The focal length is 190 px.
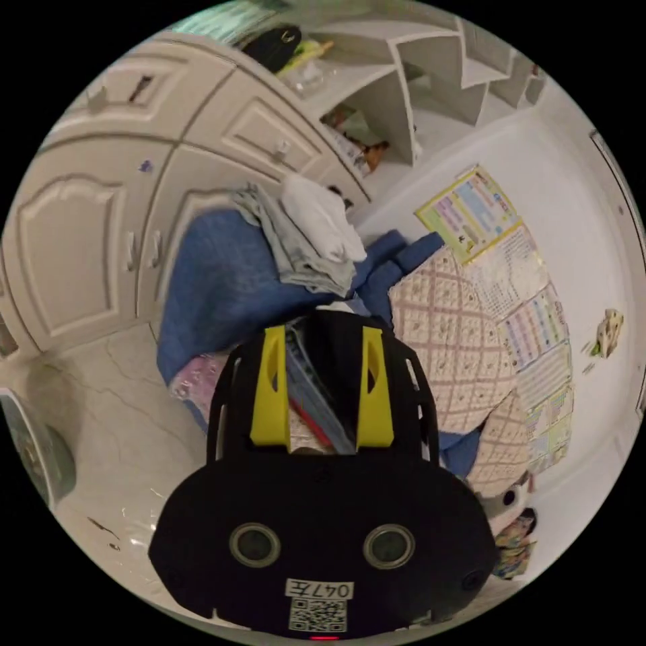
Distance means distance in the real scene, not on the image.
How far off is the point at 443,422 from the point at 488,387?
38.8 centimetres

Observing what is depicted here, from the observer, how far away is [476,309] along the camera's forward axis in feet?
3.078

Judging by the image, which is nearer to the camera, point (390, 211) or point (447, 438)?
point (447, 438)

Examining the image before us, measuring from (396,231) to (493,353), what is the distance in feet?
3.389

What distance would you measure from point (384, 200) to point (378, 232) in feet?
0.869

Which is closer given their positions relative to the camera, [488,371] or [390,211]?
[488,371]

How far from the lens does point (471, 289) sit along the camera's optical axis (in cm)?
93.9

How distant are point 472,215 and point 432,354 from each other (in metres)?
1.123

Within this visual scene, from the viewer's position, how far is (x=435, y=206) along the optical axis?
3.699 feet

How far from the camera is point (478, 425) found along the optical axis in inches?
40.77

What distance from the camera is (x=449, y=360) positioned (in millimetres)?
957

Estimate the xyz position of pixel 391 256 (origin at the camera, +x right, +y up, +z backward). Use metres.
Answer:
(0.424, 0.455, -1.105)

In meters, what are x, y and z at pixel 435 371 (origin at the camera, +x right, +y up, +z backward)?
(0.637, -0.247, -0.969)

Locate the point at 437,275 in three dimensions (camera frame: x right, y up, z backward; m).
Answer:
(0.639, 0.299, -0.943)

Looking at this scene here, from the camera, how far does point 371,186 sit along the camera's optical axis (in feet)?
3.596

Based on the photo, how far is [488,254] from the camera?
107.9 centimetres

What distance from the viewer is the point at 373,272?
39.63 inches

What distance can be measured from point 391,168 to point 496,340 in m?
1.335

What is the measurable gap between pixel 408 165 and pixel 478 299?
3.343 ft

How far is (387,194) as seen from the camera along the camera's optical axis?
1201 millimetres
